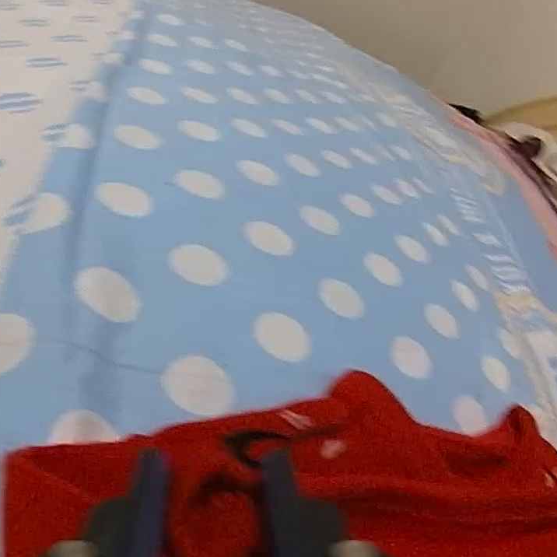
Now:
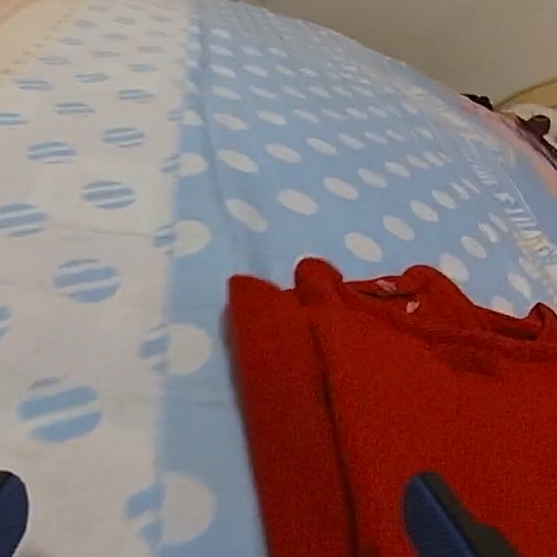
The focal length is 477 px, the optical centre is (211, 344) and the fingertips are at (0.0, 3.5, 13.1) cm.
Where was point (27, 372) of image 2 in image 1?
out of view
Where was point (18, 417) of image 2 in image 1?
out of view
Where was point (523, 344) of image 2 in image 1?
[486, 490]
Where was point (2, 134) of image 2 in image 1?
out of view
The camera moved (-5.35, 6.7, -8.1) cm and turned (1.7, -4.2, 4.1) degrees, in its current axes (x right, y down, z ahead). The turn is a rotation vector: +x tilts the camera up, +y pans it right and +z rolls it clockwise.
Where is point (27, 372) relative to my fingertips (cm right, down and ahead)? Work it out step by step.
In image 1: out of view, so can't triangulate
Estimated depth: about 17.8 cm
Right of the camera: about -7.2 cm
Down from the camera: about 1.1 cm
Offset = (right, down, depth) - fingertips = (-7.2, 1.1, 17.8) - (0.0, 3.5, 13.1) = (-7.2, -2.4, 4.7) cm
Between the fingers? no
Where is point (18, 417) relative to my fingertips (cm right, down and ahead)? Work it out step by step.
In image 1: out of view, so can't triangulate
Estimated depth: about 16.5 cm
Right of the camera: about -7.1 cm
Down from the camera: about 2.7 cm
Offset = (right, down, depth) - fingertips = (-7.1, 2.7, 16.5) - (0.0, 3.5, 13.1) = (-7.1, -0.8, 3.4) cm
Between the fingers? no
